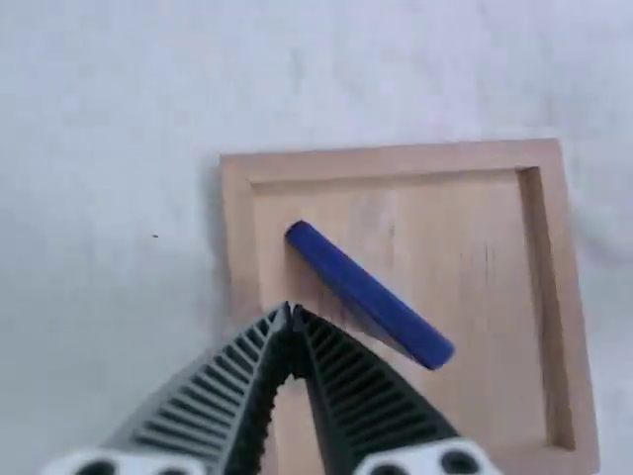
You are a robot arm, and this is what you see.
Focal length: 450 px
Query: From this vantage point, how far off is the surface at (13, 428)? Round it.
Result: 13 cm.
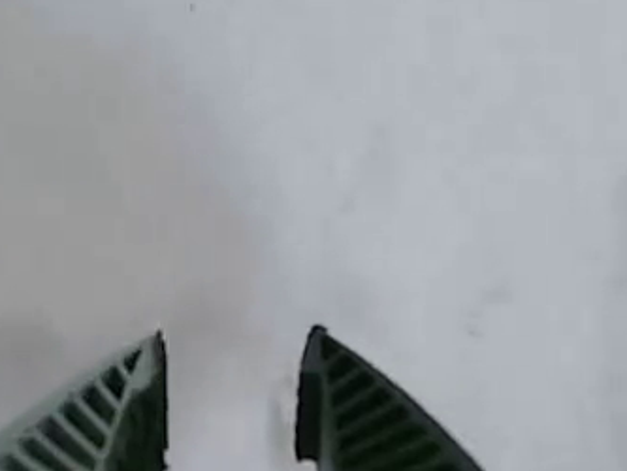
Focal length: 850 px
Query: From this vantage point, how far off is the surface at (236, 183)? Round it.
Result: 14 cm.
